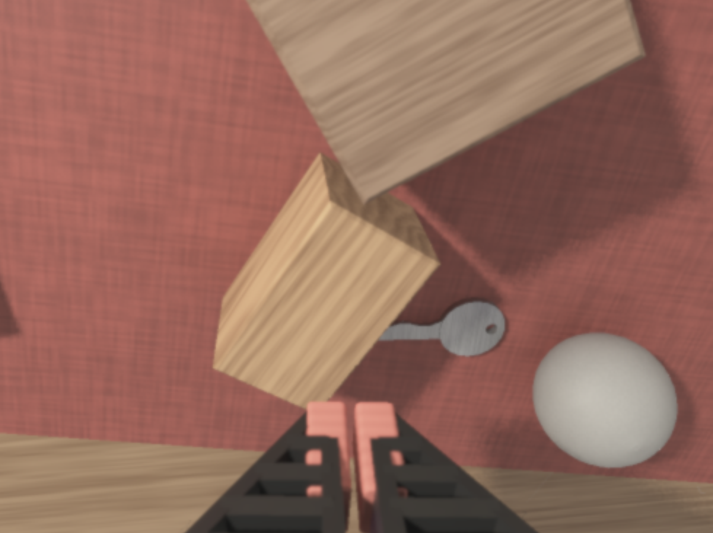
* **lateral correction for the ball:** right
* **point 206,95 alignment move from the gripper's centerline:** 0.034 m left; 0.047 m up
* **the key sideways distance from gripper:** 0.039 m right
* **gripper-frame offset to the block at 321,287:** 0.005 m left; 0.010 m up; 0.033 m forward
